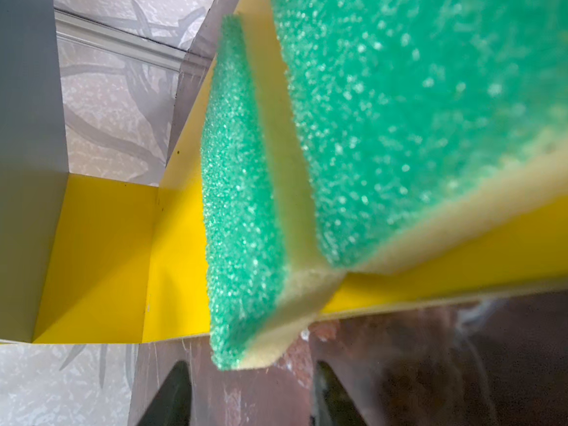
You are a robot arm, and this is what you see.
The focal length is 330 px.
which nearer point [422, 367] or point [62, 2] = Point [422, 367]
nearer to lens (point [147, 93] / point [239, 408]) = Point [239, 408]
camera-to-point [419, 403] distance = 8.8 cm
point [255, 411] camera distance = 15.8 cm
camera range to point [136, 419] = 44.1 cm
